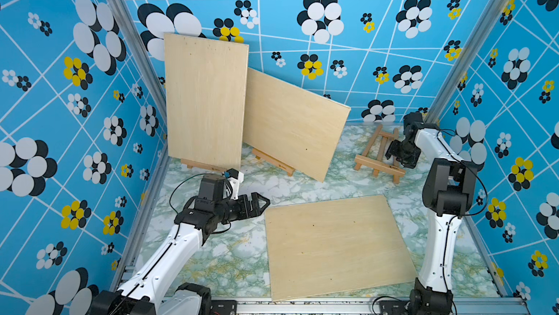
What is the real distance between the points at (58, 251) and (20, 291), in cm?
10.6
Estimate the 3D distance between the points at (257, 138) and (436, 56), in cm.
74.6
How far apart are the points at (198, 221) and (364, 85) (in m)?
0.859
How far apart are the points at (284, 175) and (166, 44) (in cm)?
62.0
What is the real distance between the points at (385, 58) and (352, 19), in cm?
21.4
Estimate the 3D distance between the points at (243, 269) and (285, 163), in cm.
39.2
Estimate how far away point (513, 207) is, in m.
0.805
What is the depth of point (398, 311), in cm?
74.9
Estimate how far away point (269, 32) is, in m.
0.944
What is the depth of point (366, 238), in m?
0.890
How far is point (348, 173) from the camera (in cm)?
106.2
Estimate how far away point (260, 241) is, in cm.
89.4
